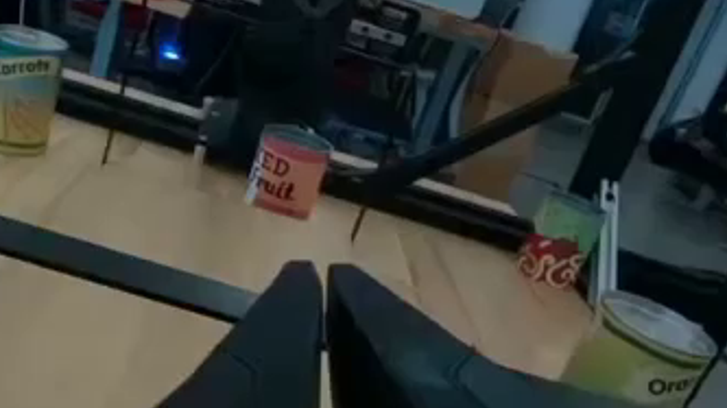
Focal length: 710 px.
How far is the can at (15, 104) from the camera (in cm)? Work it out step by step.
Physical size ≈ 11.0 cm
Edges: (6, 154), (30, 29)
Apparent size = √((30 − 6)² + (154 − 29)²) = 127 px
Depth = focal length × physical size ÷ apparent size = 710 × 11.0 ÷ 127 = 61.5 cm
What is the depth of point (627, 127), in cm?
73.4
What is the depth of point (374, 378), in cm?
7.8
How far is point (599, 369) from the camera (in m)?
0.42
